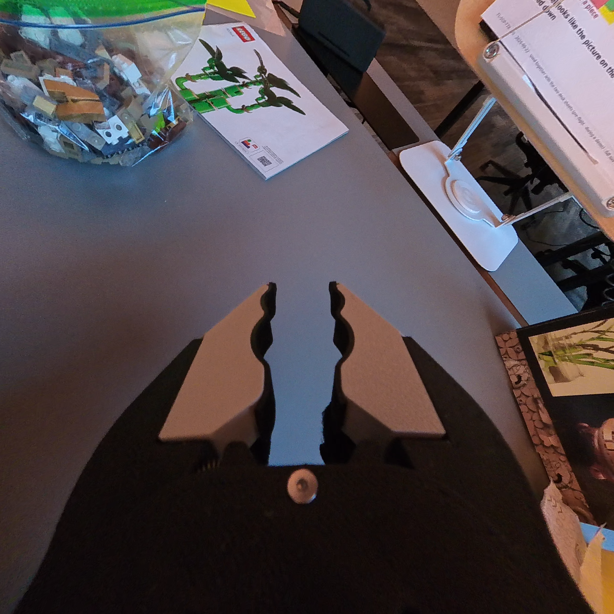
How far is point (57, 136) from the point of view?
0.166m

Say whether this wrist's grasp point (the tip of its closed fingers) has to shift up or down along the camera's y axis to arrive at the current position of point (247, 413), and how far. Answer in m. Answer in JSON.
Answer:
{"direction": "down", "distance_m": 0.041}

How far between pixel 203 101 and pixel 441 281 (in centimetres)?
33.3

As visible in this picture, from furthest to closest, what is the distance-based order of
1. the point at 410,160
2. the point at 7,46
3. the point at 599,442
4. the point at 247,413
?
the point at 410,160 > the point at 599,442 > the point at 7,46 > the point at 247,413

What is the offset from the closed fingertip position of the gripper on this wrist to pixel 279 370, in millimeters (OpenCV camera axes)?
(-19, 62, 47)

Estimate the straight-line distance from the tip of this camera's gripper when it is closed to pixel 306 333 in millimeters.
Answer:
76

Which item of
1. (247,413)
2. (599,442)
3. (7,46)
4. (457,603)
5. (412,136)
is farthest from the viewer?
(412,136)

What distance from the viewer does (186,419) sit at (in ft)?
0.218

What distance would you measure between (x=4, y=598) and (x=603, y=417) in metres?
0.424

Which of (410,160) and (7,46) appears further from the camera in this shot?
(410,160)

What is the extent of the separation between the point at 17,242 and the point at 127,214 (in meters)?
0.064

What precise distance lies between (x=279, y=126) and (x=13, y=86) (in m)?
0.221

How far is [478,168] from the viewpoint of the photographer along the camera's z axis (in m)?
2.244

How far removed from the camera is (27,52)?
153 mm

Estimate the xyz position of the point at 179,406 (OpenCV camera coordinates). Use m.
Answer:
(-0.034, 0.027, 0.070)

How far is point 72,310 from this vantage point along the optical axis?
160mm

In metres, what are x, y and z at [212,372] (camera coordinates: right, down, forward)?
(-0.029, 0.020, 0.080)

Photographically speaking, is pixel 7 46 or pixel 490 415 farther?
pixel 490 415

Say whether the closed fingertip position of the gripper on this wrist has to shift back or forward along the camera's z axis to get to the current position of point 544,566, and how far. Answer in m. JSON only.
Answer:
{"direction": "back", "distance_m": 0.110}

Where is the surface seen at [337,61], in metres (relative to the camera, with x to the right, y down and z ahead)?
(0.049, -0.395, 0.415)

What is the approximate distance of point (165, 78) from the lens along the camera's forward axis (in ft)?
0.612

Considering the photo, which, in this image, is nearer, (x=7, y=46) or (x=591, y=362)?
(x=7, y=46)

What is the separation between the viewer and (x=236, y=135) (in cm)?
26.7

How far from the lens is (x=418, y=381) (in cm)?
7.7

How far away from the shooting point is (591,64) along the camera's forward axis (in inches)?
9.20

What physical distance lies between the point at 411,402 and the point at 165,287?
0.181 m

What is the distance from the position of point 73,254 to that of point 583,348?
43.9 cm
